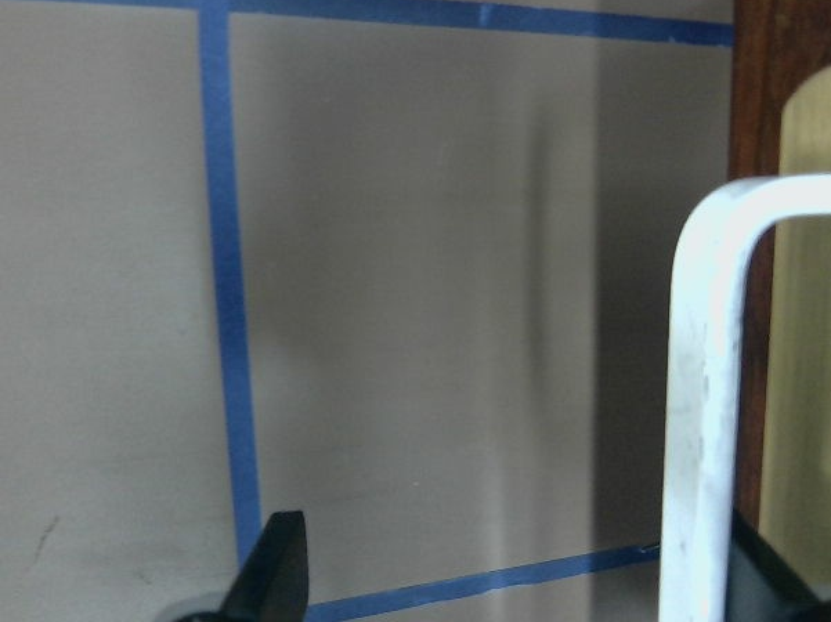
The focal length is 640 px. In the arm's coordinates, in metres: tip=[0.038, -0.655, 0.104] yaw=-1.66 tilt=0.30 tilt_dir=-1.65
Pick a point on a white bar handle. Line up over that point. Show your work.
White bar handle: pixel (723, 228)
Going straight down, the gripper lands at: (399, 406)
Offset right in the picture ≈ 0.040 m
Offset up in the picture ≈ 0.072 m
Picture right, in the arm's axes = (cos(yaw), sin(yaw)) = (cos(-1.66), sin(-1.66)) = (-0.089, -0.996)
Picture up, in the arm's axes = (-sin(yaw), cos(yaw)) = (0.996, -0.089)
Move = offset right · picture right + offset up · picture up = 0.040 · (-0.089, -0.996) + 0.072 · (0.996, -0.089) = (0.068, -0.046) m
Target = tip + move = (0.038, -0.655) + (0.068, -0.046) = (0.106, -0.701) m
Distance to move = √(0.068² + (-0.046)²) = 0.082 m
Lined up already (within 0.02 m)? 0.082 ≥ 0.02, so no
